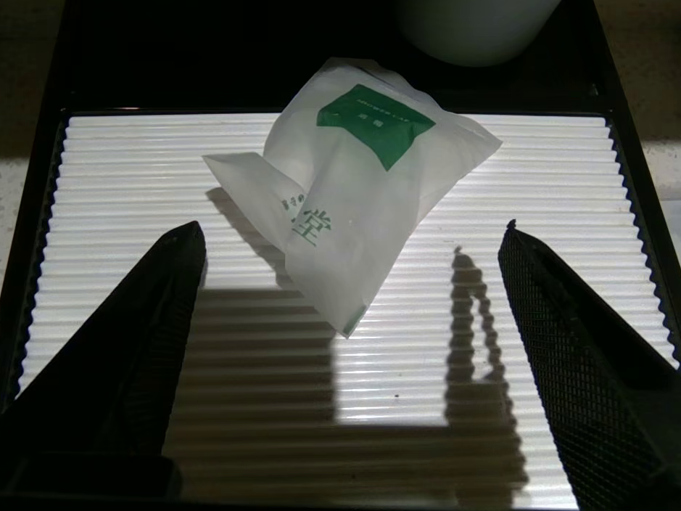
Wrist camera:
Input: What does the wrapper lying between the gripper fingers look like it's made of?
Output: It looks like thin paper or soft plastic.
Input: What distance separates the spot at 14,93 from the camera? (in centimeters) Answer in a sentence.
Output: I'd say 24.4 centimetres.
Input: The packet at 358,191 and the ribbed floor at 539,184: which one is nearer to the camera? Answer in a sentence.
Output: The packet is in front.
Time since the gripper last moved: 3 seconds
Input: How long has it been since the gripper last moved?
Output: It has been 3 seconds since the gripper last moved.
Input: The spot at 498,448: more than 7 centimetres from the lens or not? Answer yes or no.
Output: Yes
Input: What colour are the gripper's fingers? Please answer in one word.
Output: Black
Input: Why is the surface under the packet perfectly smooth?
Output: It isn't smooth; the surface under the packet is covered in ridges.
